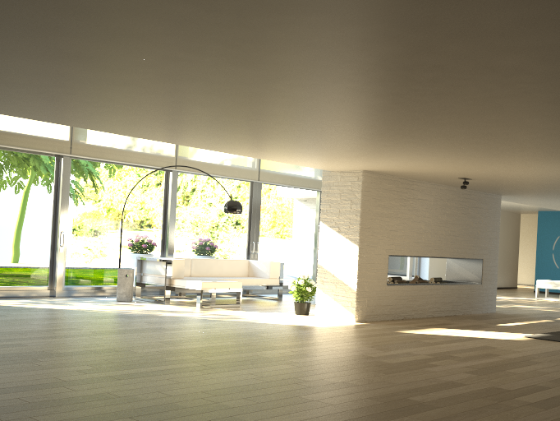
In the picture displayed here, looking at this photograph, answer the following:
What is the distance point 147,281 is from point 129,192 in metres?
1.55

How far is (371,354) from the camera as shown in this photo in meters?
6.48

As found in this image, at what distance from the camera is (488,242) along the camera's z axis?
1162cm

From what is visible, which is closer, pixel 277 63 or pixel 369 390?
pixel 277 63

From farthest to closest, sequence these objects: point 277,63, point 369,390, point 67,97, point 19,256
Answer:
point 19,256 → point 67,97 → point 369,390 → point 277,63

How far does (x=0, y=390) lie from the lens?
443 centimetres

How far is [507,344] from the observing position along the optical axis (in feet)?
25.2

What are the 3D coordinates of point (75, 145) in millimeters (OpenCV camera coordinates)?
(-2980, -947, 10937)

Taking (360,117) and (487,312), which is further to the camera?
(487,312)

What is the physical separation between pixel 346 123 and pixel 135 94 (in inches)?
66.4

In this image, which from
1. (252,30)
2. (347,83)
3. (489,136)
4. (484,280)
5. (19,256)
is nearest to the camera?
(252,30)

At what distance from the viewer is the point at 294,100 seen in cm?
510

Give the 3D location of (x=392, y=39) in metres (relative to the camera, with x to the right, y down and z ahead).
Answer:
(0.53, -0.81, 3.47)

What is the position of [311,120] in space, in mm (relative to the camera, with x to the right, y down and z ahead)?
(256, -718, 5857)

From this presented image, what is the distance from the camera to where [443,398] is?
4.66 metres

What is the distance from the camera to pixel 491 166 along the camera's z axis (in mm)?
8117

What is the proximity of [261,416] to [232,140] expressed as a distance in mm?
3778

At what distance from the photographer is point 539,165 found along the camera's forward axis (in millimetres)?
7786

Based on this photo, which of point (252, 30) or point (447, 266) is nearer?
point (252, 30)

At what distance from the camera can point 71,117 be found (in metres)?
6.47

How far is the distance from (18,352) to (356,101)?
10.8 ft

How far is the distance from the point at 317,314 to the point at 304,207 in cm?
505

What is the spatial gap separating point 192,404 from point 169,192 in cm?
821
